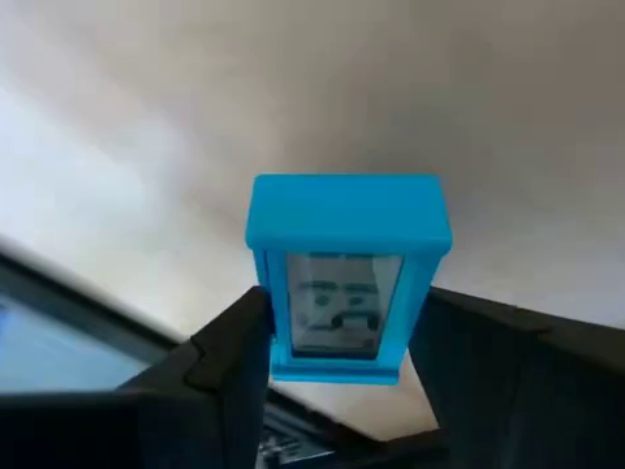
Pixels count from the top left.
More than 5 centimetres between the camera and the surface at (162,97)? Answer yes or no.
Yes.

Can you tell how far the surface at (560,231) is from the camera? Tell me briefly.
Maybe 10.1 centimetres.

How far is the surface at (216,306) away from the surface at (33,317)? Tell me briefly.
My estimate is 7.2 centimetres.

